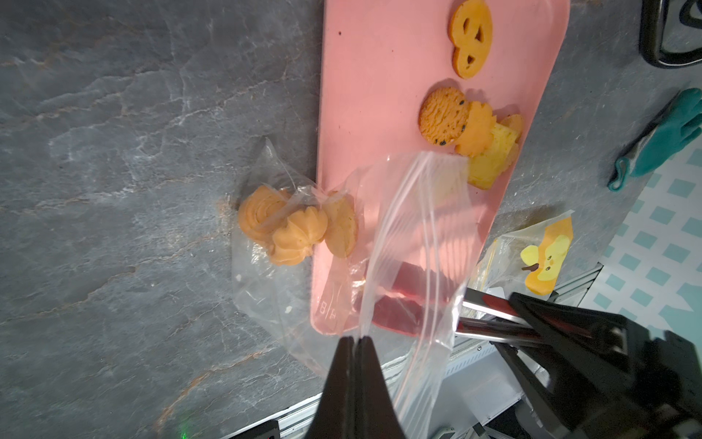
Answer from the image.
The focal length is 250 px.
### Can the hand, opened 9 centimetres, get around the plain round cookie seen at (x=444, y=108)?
Yes

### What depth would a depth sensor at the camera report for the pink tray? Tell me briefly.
The depth of the pink tray is 16.6 centimetres.

